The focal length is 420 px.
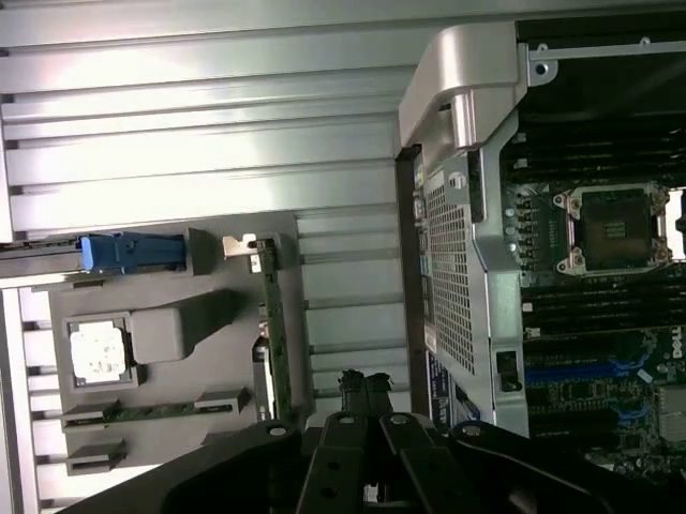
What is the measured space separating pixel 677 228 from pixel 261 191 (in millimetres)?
349

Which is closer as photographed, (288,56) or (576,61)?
(576,61)

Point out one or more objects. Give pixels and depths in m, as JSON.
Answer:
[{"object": "gpu", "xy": [270, 322], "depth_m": 0.289}]

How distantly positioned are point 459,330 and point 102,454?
0.305 meters

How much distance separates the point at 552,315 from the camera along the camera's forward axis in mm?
351

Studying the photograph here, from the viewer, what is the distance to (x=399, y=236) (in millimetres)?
354

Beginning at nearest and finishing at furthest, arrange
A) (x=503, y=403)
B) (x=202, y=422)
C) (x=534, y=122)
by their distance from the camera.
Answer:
1. (x=503, y=403)
2. (x=534, y=122)
3. (x=202, y=422)

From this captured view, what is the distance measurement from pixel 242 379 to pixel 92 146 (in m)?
0.243

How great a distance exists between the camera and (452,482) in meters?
0.077

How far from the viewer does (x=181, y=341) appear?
225mm

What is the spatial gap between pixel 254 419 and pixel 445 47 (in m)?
0.318

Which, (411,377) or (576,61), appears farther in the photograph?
(411,377)

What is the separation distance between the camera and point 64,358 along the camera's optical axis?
35.9cm

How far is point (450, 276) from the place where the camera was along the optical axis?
0.865ft

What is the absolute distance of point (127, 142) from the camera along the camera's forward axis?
365 millimetres

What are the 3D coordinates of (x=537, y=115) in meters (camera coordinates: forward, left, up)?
(0.334, -0.156, 0.117)

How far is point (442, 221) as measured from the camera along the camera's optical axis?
0.275 meters

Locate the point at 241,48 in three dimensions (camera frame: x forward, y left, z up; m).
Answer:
(0.361, 0.086, 0.184)
